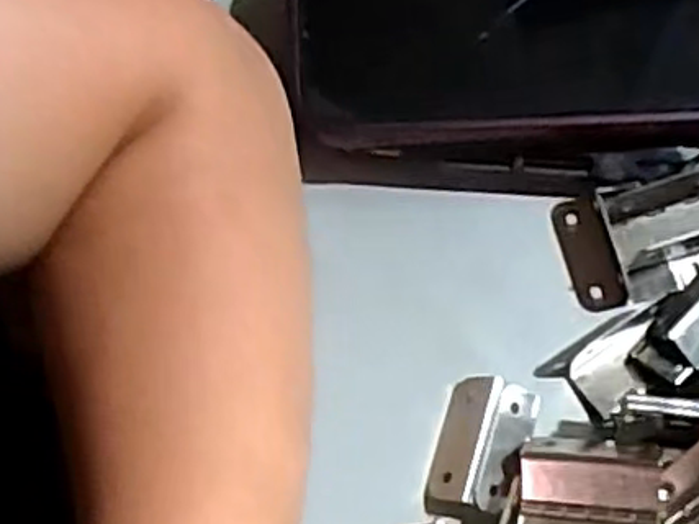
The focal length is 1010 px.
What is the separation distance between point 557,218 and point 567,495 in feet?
0.32

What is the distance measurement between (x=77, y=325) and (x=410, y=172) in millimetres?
125

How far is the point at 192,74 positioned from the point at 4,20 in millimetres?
48

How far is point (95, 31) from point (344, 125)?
0.296ft

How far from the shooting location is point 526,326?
32.7 cm

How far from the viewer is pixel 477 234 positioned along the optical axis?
0.34m

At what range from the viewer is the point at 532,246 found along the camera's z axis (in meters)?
0.34

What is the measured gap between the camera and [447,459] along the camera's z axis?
0.31 m

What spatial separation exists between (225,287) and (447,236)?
0.10 metres

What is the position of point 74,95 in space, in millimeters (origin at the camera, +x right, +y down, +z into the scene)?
(-68, -41, 257)

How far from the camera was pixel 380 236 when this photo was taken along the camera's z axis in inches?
13.28

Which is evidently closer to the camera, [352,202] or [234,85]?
[234,85]

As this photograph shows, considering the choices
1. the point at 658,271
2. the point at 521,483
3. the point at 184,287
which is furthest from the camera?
the point at 658,271

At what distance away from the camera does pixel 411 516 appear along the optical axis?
1.001 ft

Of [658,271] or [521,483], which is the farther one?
[658,271]

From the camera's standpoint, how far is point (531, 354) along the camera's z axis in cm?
32.5

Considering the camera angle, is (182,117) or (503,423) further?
(503,423)

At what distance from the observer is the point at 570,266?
33.9 centimetres

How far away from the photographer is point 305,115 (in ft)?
1.05

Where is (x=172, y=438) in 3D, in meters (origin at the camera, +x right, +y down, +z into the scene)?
(-0.046, 0.045, 0.257)

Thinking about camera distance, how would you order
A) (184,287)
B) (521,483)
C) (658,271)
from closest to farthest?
(184,287), (521,483), (658,271)

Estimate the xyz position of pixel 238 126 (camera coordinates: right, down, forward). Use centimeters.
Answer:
(-3.0, -3.6, 27.8)

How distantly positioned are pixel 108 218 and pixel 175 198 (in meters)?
0.02
